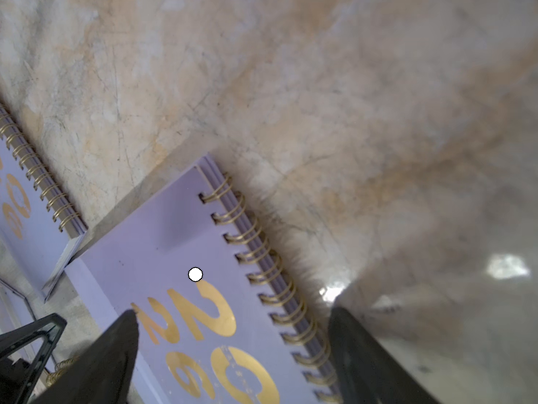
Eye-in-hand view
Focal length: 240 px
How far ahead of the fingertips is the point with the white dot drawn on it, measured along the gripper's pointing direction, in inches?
0.7 inches
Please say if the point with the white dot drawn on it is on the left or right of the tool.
Left
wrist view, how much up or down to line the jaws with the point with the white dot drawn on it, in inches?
Up by 0.3 inches
